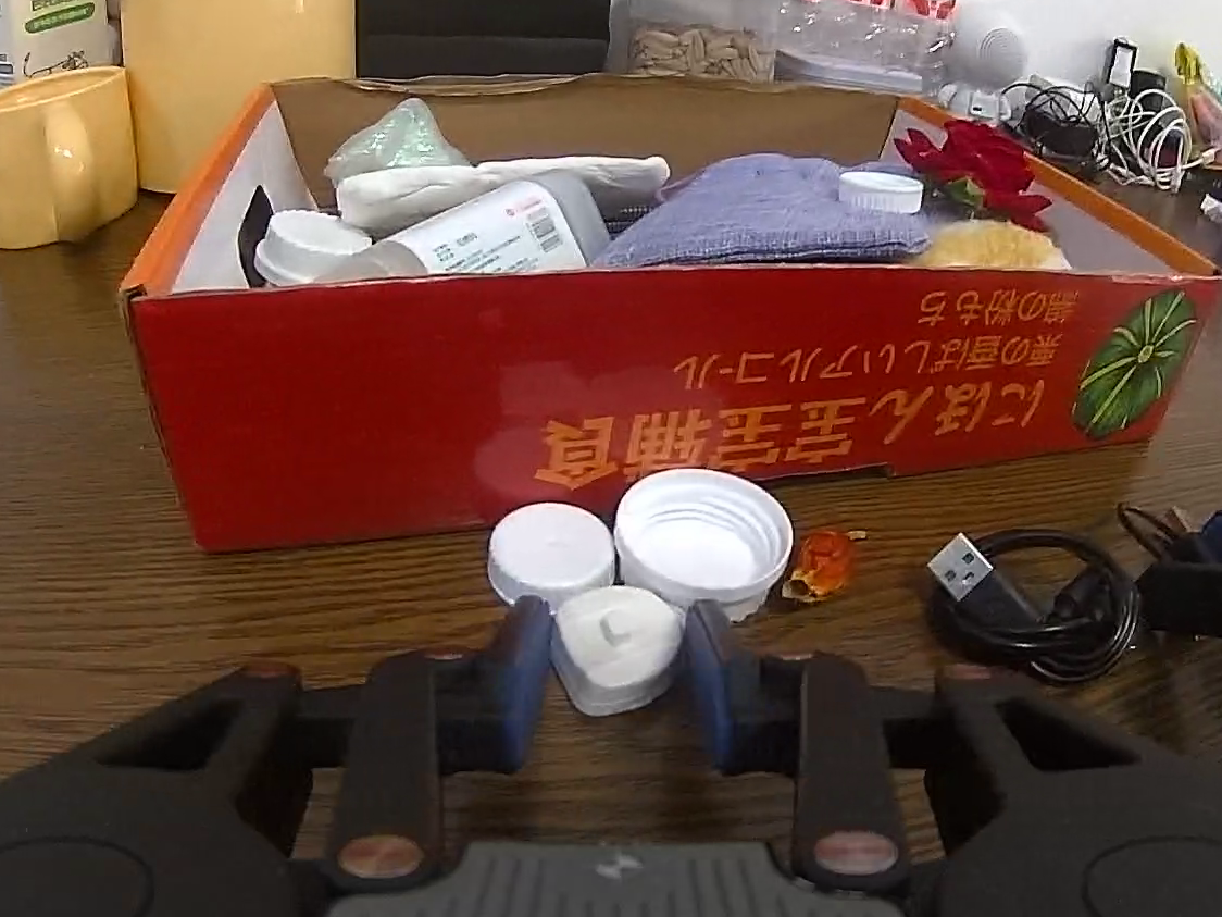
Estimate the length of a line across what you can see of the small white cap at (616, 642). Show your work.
Real span ≈ 2.6 cm
Edges: (609, 716), (623, 586)
Apparent span = sqrt((623 - 609)^2 + (716 - 586)^2) = 131 px
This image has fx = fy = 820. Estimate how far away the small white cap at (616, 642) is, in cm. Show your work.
Distance = focal length * real span / apparent span = 820 * 2.6 / 131 = 16.3 cm
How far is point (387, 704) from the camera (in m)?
0.085
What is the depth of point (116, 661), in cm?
15.2
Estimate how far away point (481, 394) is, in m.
0.174
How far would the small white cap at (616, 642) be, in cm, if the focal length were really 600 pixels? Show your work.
Distance = focal length * real span / apparent span = 600 * 2.6 / 131 = 11.9 cm
